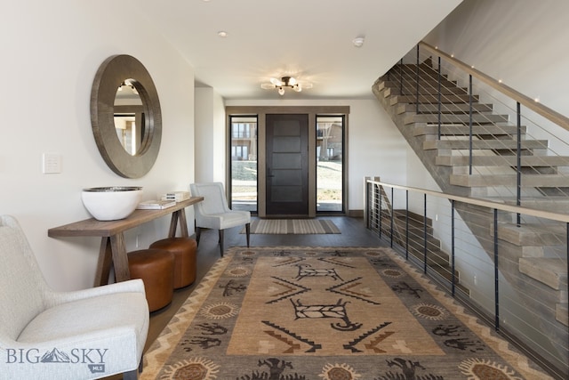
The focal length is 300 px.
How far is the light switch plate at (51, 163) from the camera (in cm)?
175.9
